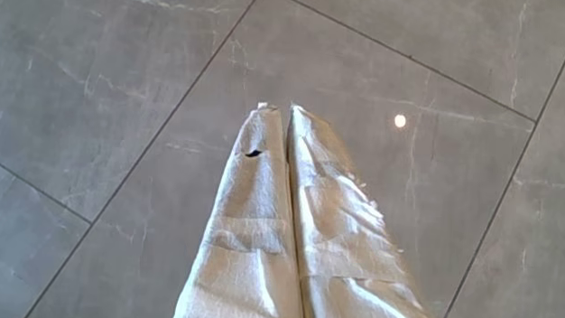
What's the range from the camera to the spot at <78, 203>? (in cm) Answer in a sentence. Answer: Judging by eye, the spot at <78, 203> is 70.5 centimetres from the camera.
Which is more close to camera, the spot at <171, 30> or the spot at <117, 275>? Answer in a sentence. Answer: Out of the spot at <171, 30> and the spot at <117, 275>, closest to the camera is the spot at <117, 275>.
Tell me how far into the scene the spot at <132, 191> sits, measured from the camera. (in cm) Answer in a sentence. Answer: The spot at <132, 191> is at a depth of 71.6 centimetres.
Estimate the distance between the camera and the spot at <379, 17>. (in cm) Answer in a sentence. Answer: Judging by eye, the spot at <379, 17> is 83.8 centimetres from the camera.
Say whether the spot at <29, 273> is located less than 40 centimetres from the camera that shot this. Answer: No.
